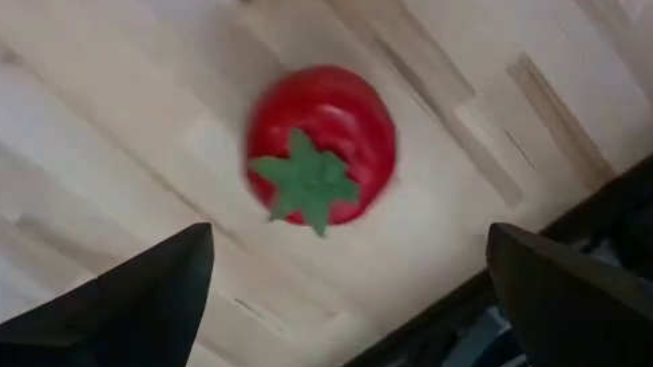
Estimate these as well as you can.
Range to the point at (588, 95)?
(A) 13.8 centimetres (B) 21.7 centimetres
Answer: (B) 21.7 centimetres
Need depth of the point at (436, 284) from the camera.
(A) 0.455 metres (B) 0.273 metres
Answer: (B) 0.273 metres
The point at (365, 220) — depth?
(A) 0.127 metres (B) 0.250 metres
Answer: (B) 0.250 metres
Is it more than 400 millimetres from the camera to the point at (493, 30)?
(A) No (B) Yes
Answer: (A) No
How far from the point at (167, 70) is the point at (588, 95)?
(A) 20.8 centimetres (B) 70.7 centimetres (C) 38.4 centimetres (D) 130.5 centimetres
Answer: (A) 20.8 centimetres
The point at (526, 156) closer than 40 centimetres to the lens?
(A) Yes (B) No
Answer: (A) Yes
